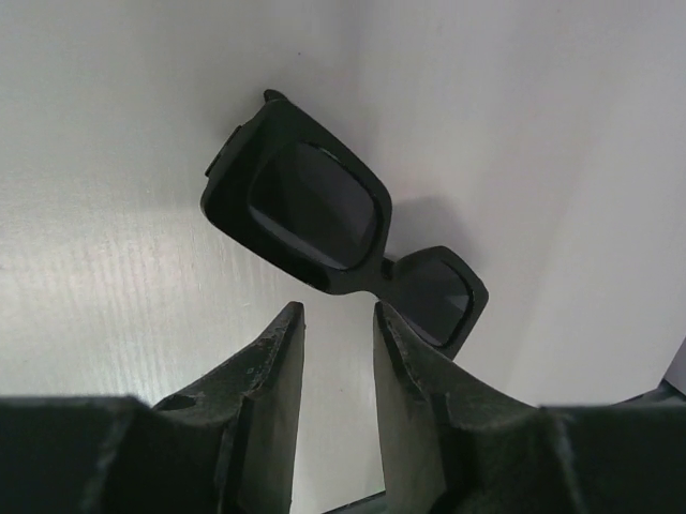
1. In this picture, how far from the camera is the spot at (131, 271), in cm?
Somewhere near 16.2 cm.
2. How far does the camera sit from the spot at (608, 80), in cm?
Maybe 20.7 cm.
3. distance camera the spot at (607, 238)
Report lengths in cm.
Maybe 26.7 cm.
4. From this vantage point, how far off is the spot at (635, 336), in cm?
It's about 34.3 cm away.
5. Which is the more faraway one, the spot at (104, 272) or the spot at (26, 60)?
the spot at (104, 272)
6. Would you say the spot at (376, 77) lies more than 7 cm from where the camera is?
Yes
